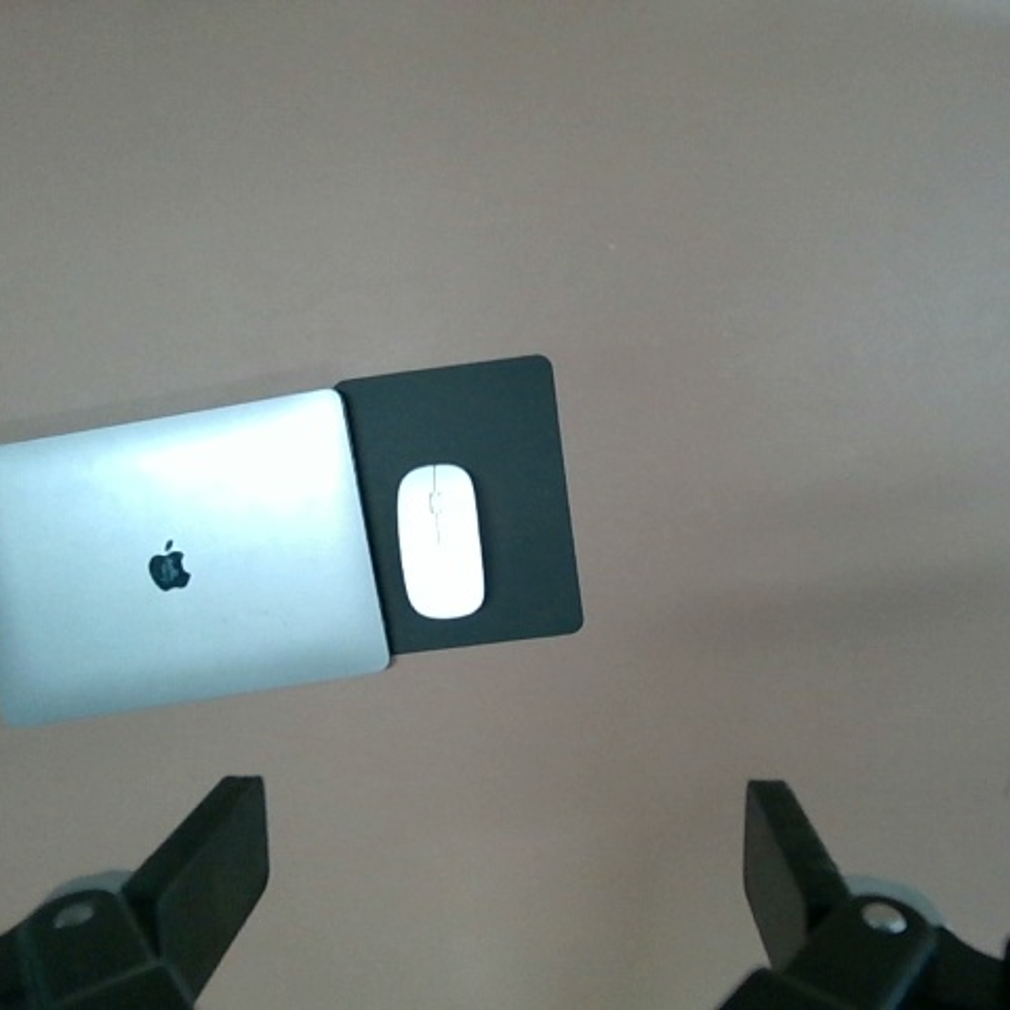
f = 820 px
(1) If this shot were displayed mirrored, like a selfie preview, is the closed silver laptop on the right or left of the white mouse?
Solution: Right.
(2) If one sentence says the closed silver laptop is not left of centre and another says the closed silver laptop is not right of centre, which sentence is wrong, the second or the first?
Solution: The first.
